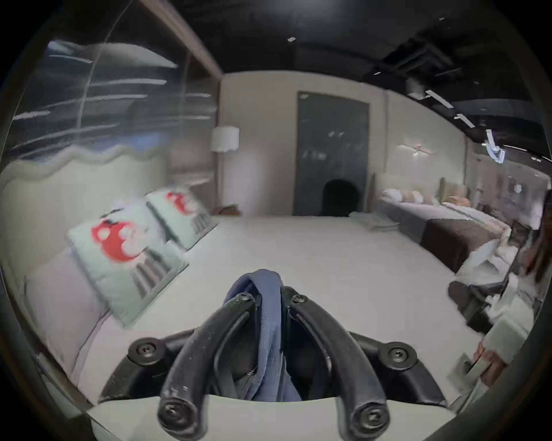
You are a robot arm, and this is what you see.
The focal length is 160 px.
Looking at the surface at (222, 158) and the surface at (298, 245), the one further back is the surface at (222, 158).
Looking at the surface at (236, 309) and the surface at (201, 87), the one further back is the surface at (201, 87).
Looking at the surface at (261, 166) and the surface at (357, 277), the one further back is the surface at (261, 166).
